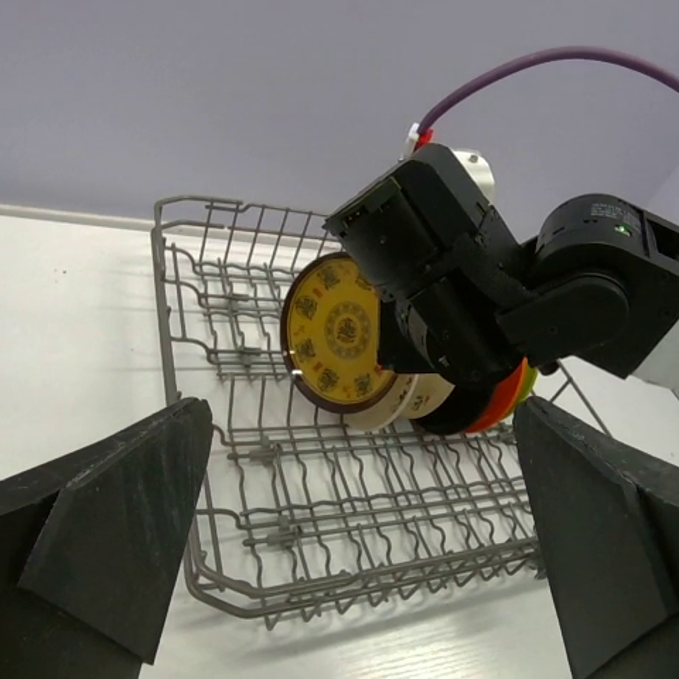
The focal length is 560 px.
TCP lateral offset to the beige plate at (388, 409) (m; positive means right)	0.010
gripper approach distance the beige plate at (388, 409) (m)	0.197
